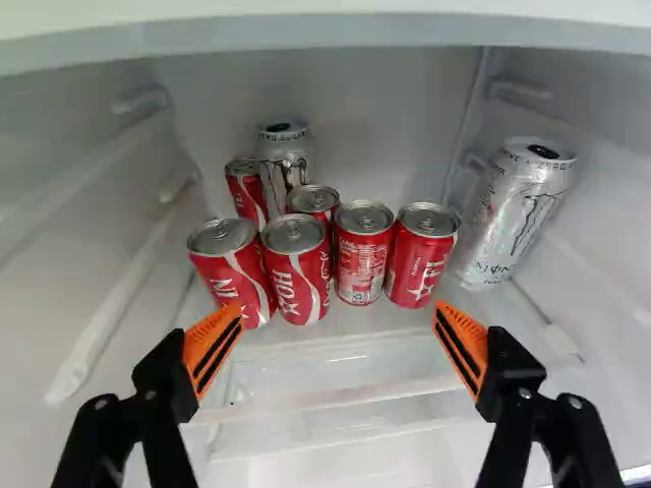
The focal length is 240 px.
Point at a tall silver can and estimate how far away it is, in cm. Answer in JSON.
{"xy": [532, 168], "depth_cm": 18.7}
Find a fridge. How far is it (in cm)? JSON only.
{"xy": [118, 146], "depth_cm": 19.9}
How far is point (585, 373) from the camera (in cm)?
21.4
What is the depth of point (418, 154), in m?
0.355
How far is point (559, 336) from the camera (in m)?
0.231
